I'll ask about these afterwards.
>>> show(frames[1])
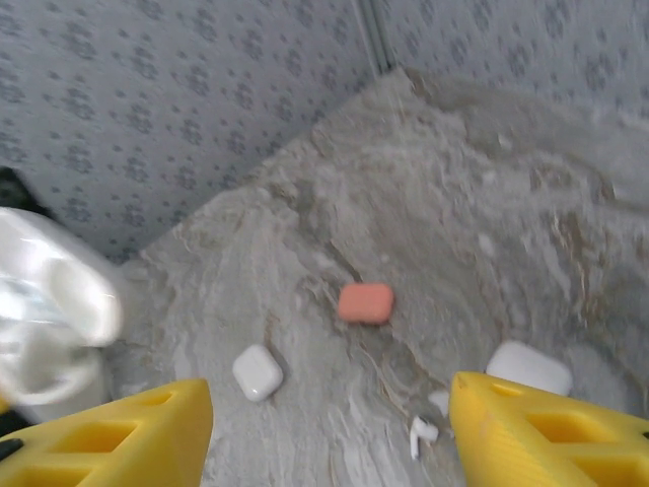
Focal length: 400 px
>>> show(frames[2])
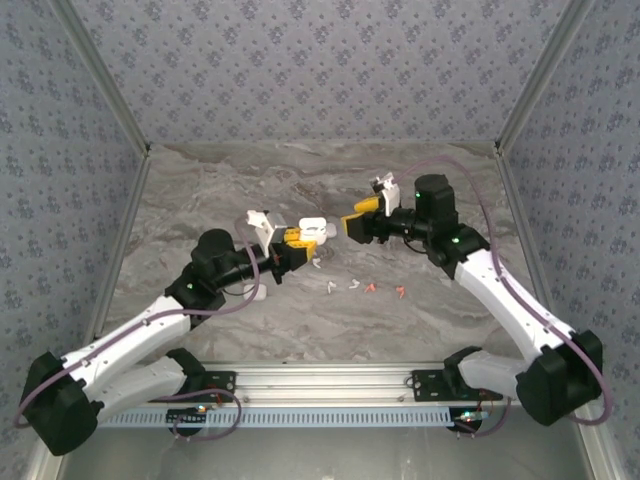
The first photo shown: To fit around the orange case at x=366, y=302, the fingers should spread 58 mm.
